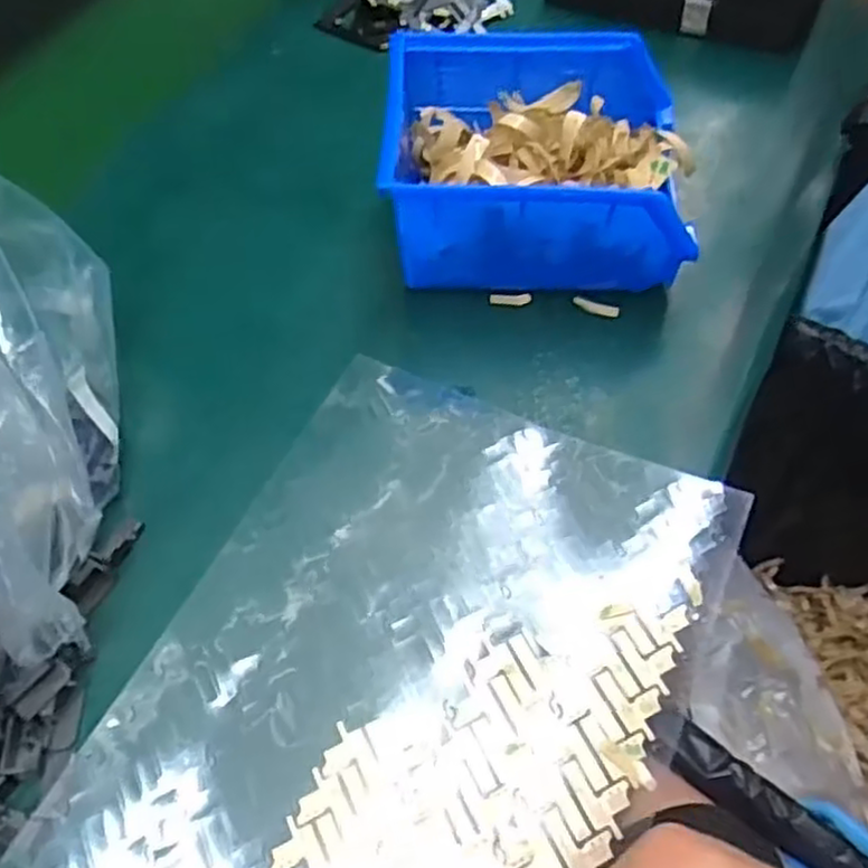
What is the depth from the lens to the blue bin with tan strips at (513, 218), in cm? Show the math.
Edges: (376, 184), (672, 184)
Real size across the line of sight ≈ 13.9 cm
Size in pixels = 672 - 376 = 296 px
Focal length ≈ 790 px
Depth = focal length · real size / size in pixels = 790 · 13.9 / 296 = 37.1 cm
